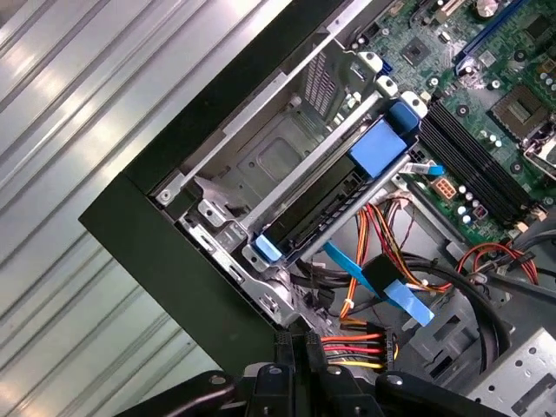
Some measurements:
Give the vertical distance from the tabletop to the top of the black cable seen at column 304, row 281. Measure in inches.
2.8 inches
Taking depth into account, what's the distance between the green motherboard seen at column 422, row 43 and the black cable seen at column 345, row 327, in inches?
11.1 inches
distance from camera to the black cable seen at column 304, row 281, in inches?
11.4 inches
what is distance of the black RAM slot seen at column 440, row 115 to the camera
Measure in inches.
12.6 inches
